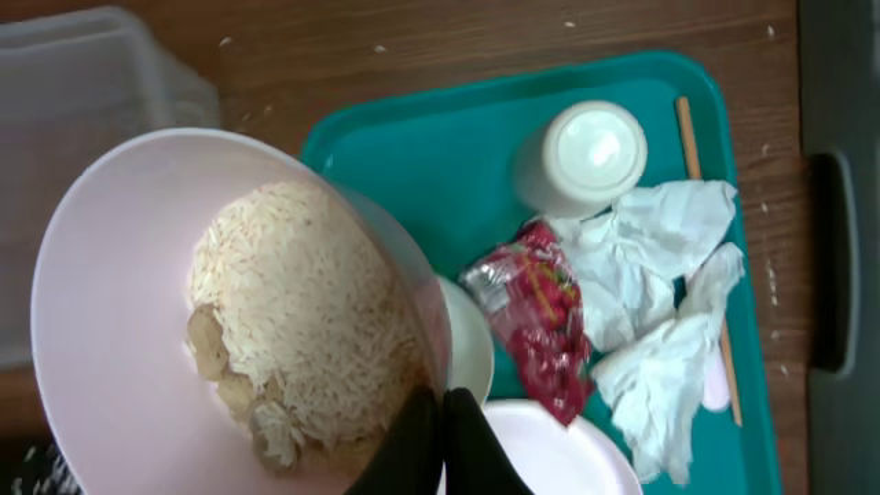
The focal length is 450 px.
the red wrapper near 520,283 measured length: 11.6 cm
the red wrapper near 520,283 est. width: 6.0 cm
